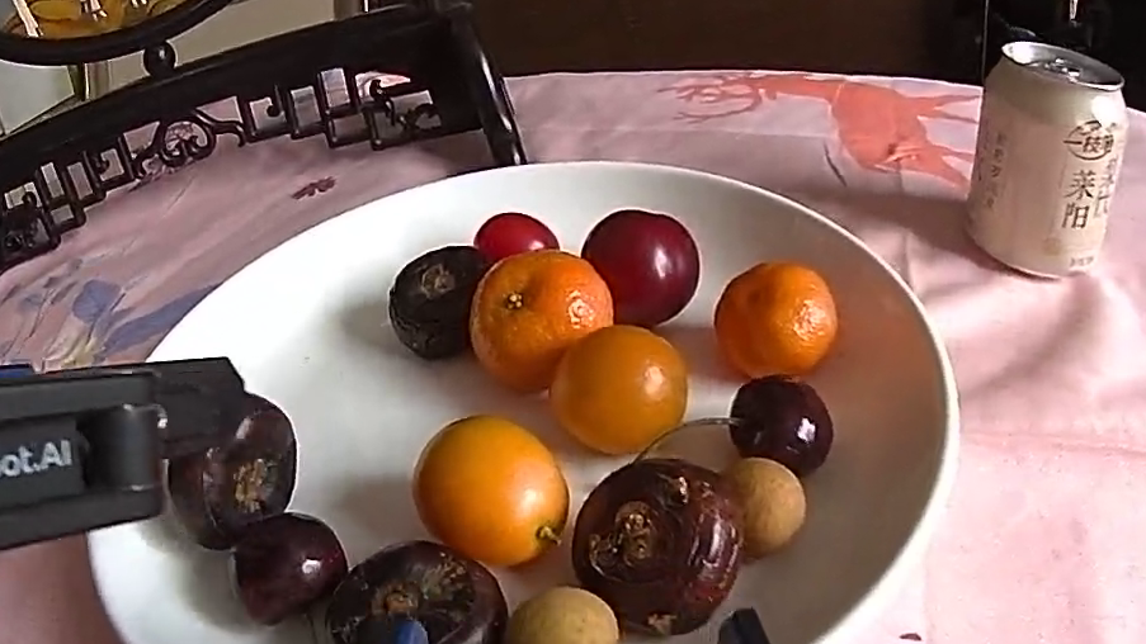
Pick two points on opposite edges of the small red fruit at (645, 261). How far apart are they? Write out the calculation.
Actual size ≈ 4.0 cm
Opposite edges: (619, 210), (673, 316)
Size in the image = √((673 − 619)² + (316 − 210)²) = 119 px
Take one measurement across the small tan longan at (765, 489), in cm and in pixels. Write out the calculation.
Actual size ≈ 2.2 cm
Opposite edges: (756, 457), (781, 546)
Size in the image = √((781 − 756)² + (546 − 457)²) = 92 px
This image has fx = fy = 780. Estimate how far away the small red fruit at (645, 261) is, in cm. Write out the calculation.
Depth = focal length × actual size / size in the image = 780 × 4.0 / 119 = 26.2 cm
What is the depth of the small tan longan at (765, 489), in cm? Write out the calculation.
Depth = focal length × actual size / size in the image = 780 × 2.2 / 92 = 18.7 cm
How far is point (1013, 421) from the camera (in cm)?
22.0
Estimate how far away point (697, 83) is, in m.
0.473
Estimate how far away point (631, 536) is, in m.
0.172
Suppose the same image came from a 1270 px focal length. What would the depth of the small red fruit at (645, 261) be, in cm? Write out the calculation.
Depth = focal length × actual size / size in the image = 1270 × 4.0 / 119 = 42.7 cm
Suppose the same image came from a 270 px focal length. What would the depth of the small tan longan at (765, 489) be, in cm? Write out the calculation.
Depth = focal length × actual size / size in the image = 270 × 2.2 / 92 = 6.5 cm
